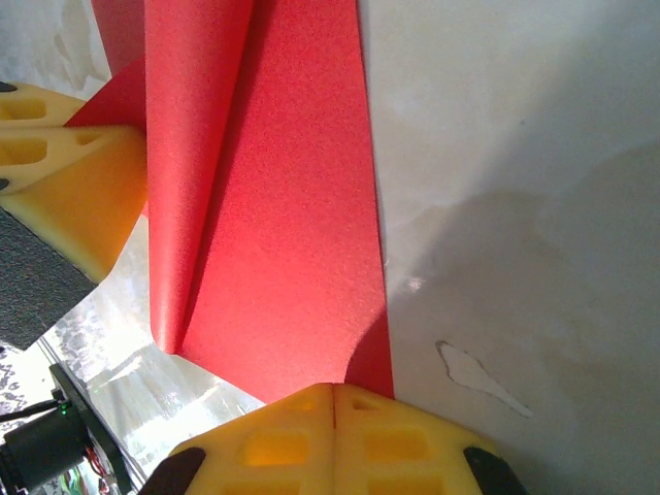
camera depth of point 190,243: 4.1 in
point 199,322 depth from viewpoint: 5.2 in
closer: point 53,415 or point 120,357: point 120,357
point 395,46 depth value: 2.2 in
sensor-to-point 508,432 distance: 2.5 in
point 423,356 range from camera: 2.8 in
